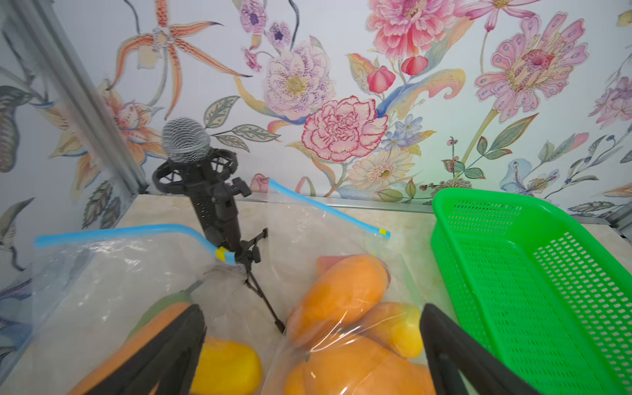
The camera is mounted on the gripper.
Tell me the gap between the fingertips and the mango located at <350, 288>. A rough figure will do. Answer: approximately 18 cm
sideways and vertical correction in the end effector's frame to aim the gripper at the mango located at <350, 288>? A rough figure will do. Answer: 4 cm to the right / 13 cm down
